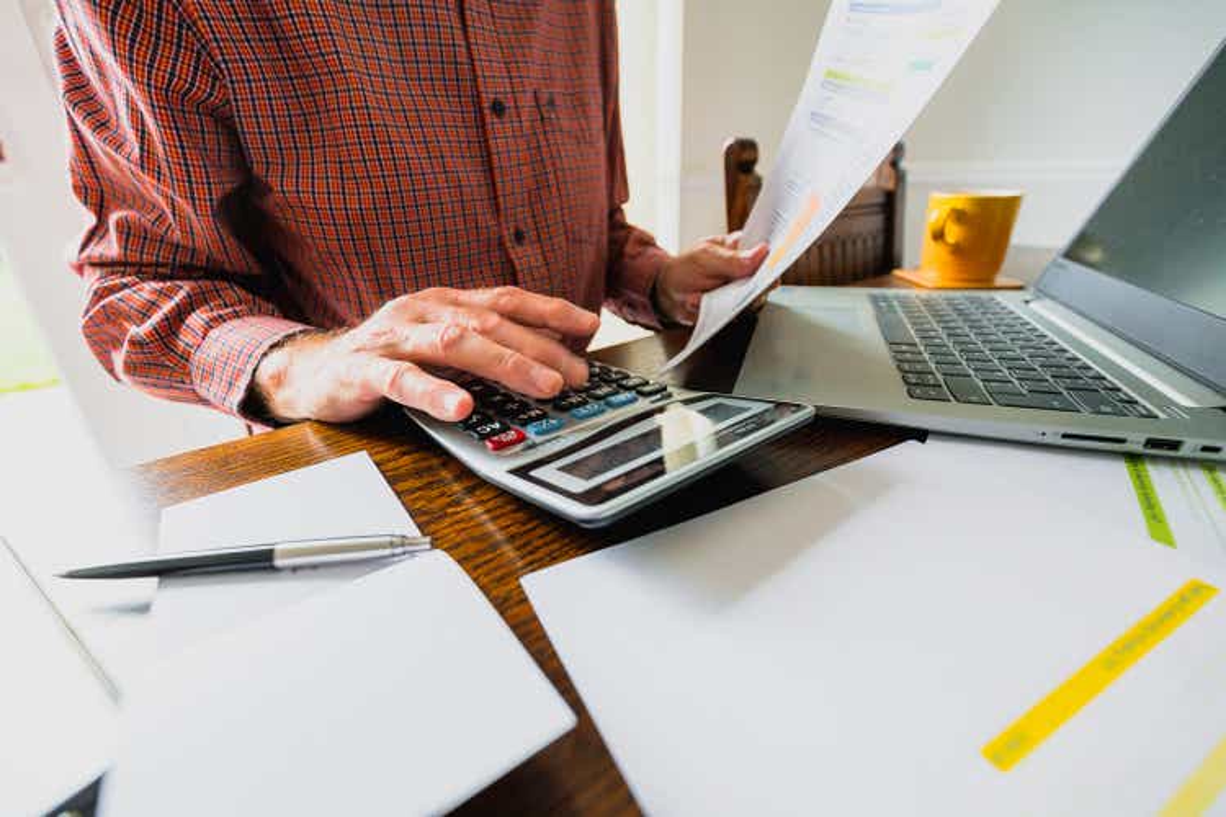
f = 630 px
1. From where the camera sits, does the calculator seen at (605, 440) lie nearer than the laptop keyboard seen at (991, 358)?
yes
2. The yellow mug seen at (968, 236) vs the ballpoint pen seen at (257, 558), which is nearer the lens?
the ballpoint pen
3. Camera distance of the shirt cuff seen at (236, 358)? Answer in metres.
0.372 metres
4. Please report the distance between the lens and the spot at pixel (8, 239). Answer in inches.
29.2 inches
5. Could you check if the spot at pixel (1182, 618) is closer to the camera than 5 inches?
no
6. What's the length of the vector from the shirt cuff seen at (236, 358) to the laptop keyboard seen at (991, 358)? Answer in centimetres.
42.9 centimetres
